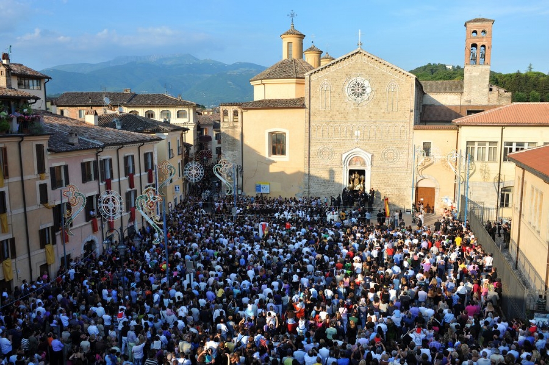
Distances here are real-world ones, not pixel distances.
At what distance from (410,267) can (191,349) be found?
9342 millimetres

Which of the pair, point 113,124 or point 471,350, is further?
point 113,124

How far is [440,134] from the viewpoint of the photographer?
111ft

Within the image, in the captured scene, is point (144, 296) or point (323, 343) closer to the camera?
point (323, 343)

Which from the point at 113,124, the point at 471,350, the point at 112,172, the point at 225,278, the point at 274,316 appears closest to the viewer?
the point at 471,350

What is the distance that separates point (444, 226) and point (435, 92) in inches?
1118

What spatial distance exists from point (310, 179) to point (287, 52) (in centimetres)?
1511

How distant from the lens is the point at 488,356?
10578mm

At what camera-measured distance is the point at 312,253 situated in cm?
1986

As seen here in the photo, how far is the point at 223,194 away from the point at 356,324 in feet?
91.6

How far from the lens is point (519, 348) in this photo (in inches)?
439

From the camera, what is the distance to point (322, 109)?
121 ft

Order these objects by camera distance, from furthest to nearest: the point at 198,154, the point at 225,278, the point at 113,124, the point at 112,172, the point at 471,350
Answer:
the point at 198,154 → the point at 113,124 → the point at 112,172 → the point at 225,278 → the point at 471,350

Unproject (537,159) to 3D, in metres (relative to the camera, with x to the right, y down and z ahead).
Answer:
(10.26, -0.89, 18.75)

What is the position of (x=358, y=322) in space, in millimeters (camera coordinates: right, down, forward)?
(2400, 4030, 13781)

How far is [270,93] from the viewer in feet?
139

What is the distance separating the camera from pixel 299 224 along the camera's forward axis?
25.1 meters

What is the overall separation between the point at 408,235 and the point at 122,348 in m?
14.2

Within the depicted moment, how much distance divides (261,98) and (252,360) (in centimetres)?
3446

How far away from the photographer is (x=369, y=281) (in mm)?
15703

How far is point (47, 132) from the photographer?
67.9 ft

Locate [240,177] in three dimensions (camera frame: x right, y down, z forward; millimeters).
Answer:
(-2776, -423, 39531)

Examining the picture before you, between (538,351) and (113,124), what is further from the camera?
(113,124)
